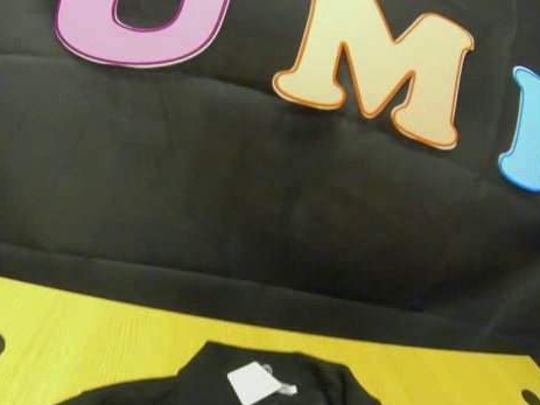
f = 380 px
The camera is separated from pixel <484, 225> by 66.1 cm.
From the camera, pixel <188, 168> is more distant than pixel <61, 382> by 28.9 cm.
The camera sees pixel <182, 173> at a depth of 53.4 cm.
